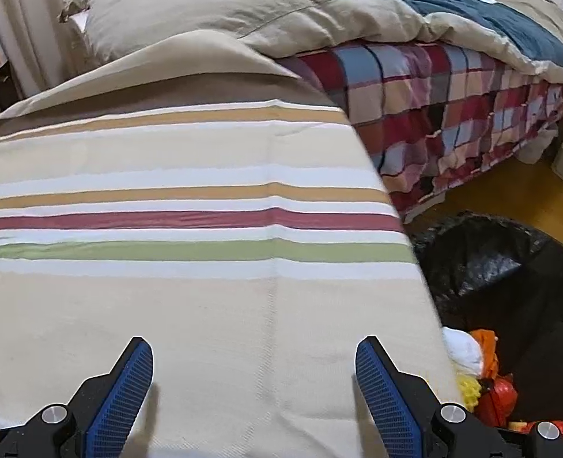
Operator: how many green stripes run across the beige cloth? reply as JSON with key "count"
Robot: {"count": 1}
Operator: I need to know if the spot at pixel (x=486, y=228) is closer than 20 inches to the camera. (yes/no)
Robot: Yes.
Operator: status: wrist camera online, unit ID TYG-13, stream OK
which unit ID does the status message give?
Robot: TYG-13
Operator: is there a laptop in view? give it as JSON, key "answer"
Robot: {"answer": "no"}
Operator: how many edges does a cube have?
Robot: 12 edges
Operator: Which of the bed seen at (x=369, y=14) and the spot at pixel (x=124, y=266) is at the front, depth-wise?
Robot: spot at pixel (x=124, y=266)
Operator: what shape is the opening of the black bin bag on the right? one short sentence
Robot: It's rounded.
